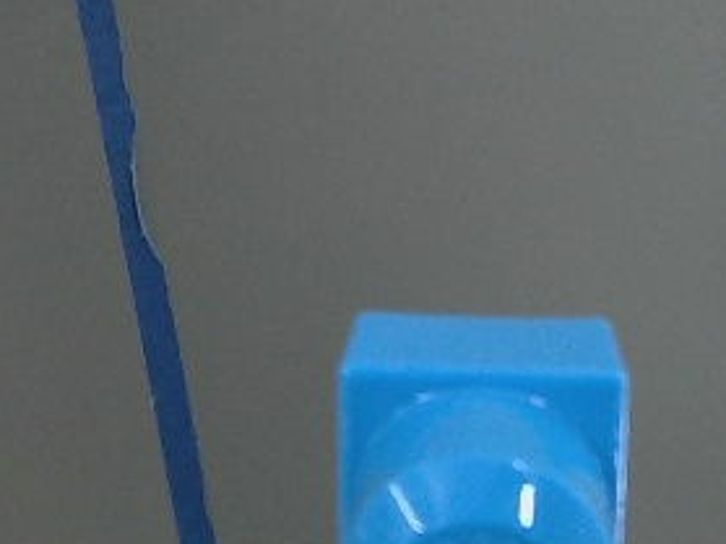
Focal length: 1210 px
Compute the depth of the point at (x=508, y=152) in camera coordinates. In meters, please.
~0.36 m

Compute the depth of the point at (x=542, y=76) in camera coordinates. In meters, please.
~0.36 m

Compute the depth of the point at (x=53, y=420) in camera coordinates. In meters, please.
~0.34 m

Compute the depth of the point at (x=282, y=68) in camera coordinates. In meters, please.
~0.34 m

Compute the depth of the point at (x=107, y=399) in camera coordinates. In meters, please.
~0.34 m

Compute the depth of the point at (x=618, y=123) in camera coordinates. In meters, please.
~0.37 m

